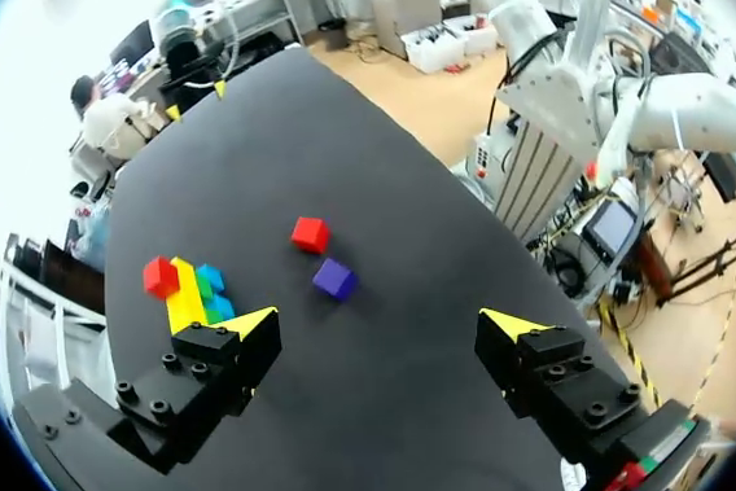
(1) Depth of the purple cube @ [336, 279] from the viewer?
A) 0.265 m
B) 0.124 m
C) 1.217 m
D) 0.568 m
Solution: A)
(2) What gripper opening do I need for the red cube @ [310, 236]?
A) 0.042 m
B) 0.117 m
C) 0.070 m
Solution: A)
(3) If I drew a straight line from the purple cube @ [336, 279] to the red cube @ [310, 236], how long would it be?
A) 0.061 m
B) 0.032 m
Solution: A)
